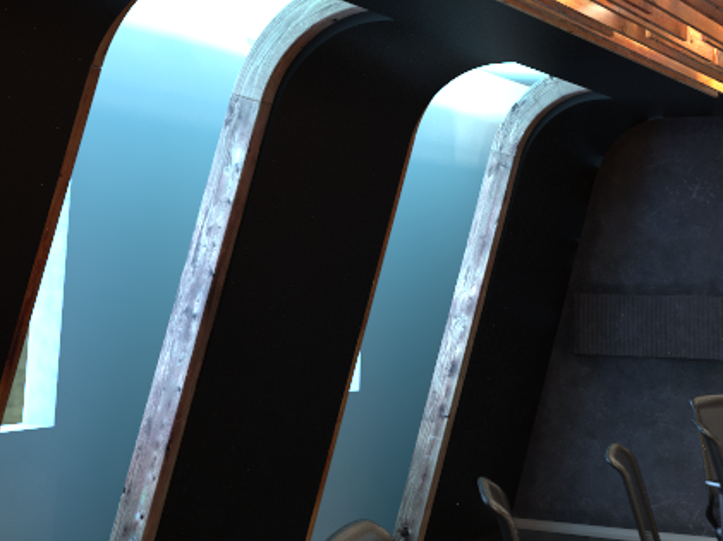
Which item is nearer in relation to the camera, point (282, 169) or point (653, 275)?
point (282, 169)

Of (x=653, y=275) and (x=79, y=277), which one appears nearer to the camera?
(x=79, y=277)

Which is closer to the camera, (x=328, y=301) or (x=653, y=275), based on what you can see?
(x=328, y=301)

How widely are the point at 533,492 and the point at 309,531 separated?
10.6 feet

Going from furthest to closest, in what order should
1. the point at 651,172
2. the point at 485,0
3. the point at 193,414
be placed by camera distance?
1. the point at 651,172
2. the point at 193,414
3. the point at 485,0

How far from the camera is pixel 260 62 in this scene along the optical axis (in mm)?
7364

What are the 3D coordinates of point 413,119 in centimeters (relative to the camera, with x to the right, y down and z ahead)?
(30, -86, 873)

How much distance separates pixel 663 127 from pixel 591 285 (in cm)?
132

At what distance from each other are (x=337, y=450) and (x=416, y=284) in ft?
5.30

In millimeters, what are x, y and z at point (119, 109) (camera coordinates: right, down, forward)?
(-1332, -874, 8310)

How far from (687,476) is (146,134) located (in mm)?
5084

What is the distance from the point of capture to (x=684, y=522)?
11438mm

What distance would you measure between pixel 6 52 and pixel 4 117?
261mm

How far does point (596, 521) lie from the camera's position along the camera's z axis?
11736 mm

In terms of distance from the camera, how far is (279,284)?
798 centimetres

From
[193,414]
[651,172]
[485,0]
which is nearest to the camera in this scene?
[485,0]

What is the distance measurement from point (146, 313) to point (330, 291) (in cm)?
104

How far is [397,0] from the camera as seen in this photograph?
6.64 meters

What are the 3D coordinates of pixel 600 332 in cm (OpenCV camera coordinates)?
(180, 45, 1171)

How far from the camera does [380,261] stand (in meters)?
8.97

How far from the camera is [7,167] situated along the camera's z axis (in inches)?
232

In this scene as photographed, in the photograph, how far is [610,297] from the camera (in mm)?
11668

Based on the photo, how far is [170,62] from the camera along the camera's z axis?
872 cm
